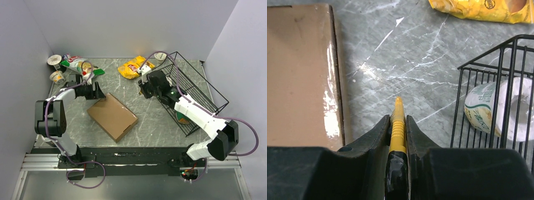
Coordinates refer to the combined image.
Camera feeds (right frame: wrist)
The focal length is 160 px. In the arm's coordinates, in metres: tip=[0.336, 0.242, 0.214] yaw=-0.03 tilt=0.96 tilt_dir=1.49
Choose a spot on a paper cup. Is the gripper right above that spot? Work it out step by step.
Paper cup: at (484, 110)
Spot straight below the gripper: (397, 119)
Offset right in the picture ≈ 0.145 m
Offset up in the picture ≈ 0.010 m
Picture right, in the arm's axes = (cos(yaw), sin(yaw)) = (cos(-0.03), sin(-0.03)) = (1.000, -0.030)
Picture up, in the arm's axes = (-sin(yaw), cos(yaw)) = (0.030, 1.000)
Move = offset right × picture right + offset up × picture up = 0.145 × (1.000, -0.030) + 0.010 × (0.030, 1.000) = (0.145, 0.006) m
New position = tip + move = (0.336, 0.242) + (0.145, 0.006) = (0.481, 0.248) m
Length of the move = √(0.145² + 0.006²) = 0.145 m
Lined up (within 0.02 m)? 0.145 ≥ 0.02, so no
